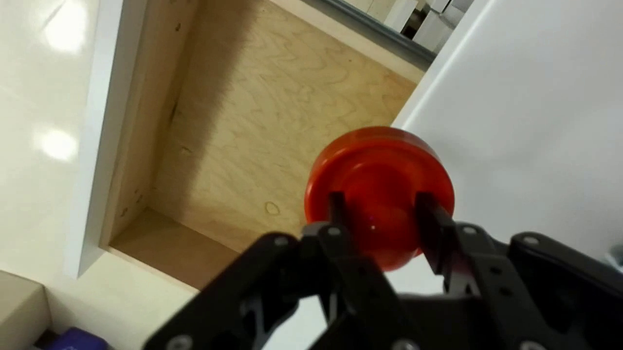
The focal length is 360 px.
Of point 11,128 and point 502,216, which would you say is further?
point 11,128

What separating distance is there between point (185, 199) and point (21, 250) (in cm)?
38.8

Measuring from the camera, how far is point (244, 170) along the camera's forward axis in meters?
0.50

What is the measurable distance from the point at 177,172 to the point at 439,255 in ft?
1.54

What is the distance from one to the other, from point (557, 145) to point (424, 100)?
8.7cm

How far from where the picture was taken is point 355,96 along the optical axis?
1.337 ft

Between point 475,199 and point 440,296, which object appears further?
point 475,199

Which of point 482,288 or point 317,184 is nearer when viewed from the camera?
point 482,288

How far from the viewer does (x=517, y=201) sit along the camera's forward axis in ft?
0.81

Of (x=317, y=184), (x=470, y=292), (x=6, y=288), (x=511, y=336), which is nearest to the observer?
(x=511, y=336)

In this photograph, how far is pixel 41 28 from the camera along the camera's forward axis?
43.8cm

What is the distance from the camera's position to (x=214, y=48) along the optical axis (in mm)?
410

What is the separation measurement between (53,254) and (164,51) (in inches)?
20.70

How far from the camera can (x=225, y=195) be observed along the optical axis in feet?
1.75

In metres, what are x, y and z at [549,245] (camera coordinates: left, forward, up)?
(-0.077, 0.117, -0.022)

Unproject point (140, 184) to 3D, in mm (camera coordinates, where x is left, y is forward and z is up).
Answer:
(244, 500, -11)

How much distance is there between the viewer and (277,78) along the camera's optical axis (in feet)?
1.36

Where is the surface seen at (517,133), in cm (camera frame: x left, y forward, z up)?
(-12.8, 22.5, 2.7)

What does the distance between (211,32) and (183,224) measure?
317 millimetres

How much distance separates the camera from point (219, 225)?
0.56 m

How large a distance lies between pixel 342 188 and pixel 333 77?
10.12 inches

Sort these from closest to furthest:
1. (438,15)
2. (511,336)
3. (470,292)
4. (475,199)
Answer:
(511,336) < (470,292) < (475,199) < (438,15)

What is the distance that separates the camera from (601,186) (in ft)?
0.76
